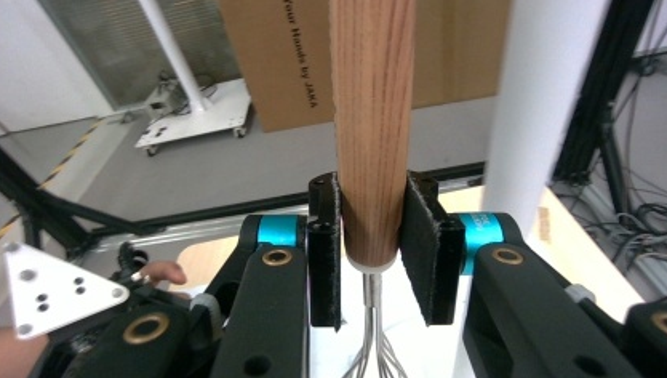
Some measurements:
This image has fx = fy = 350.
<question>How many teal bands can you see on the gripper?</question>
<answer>Two</answer>
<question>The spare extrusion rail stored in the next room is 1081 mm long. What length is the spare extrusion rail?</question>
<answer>1081 mm</answer>
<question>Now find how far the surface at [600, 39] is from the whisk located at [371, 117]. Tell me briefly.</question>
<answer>1.3 m or so.</answer>
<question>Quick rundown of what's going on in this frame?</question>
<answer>A black two-jaw gripper is holding a wooden-handled utensil with metal wires, pointing down over a light table. A person's hand is visible at the left. Behind it are a big cardboard box, a white wheeled stand and some loose cables on a grey floor.</answer>
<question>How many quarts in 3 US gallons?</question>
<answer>12 quarts</answer>
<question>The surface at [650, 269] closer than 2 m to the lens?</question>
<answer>Yes</answer>
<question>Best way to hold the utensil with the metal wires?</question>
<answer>Firmly by the handle, not the wires</answer>
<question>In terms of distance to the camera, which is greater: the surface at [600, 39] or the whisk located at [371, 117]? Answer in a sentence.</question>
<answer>It would be the surface at [600, 39].</answer>
